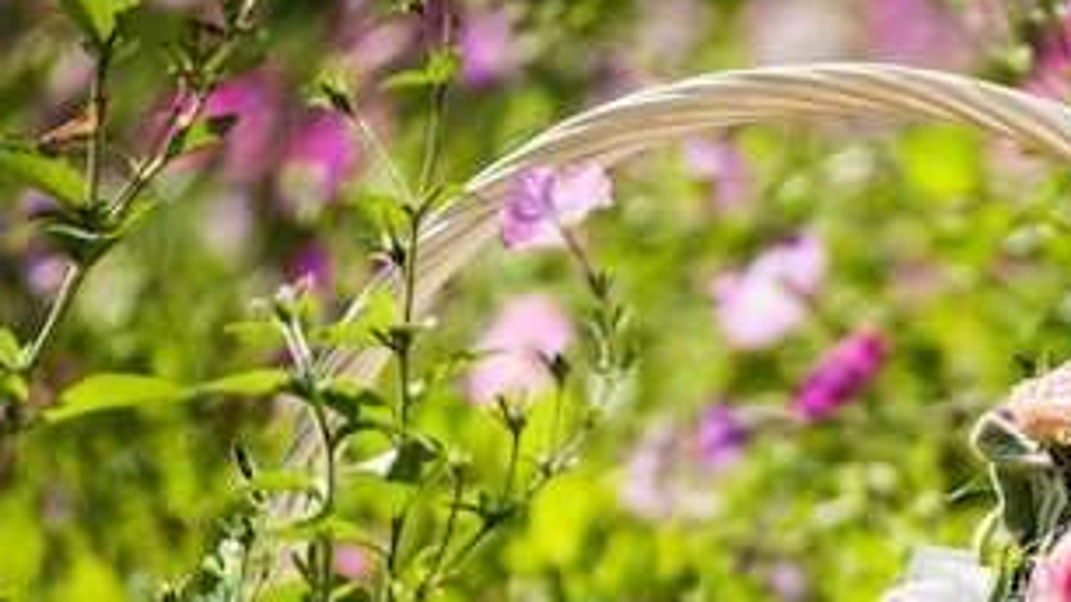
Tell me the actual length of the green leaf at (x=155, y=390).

Approx. 3.0 in

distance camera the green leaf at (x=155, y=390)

Approx. 40.5 in

